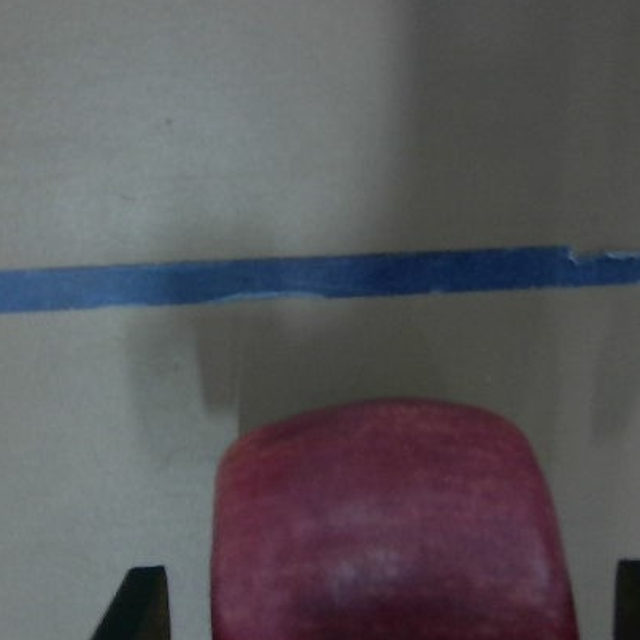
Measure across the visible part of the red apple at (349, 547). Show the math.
Real size ≈ 6.1 cm
Opposite edges: (213, 547), (559, 547)
Size in the image = 559 − 213 = 346 px
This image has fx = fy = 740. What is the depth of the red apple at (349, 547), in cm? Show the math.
Distance = focal length × real size ÷ size in the image = 740 × 6.1 ÷ 346 = 13.0 cm
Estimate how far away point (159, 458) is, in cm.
18.1
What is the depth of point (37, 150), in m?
0.156
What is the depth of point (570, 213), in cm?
16.5
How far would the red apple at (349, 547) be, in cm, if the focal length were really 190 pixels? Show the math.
Distance = focal length × real size ÷ size in the image = 190 × 6.1 ÷ 346 = 3.3 cm
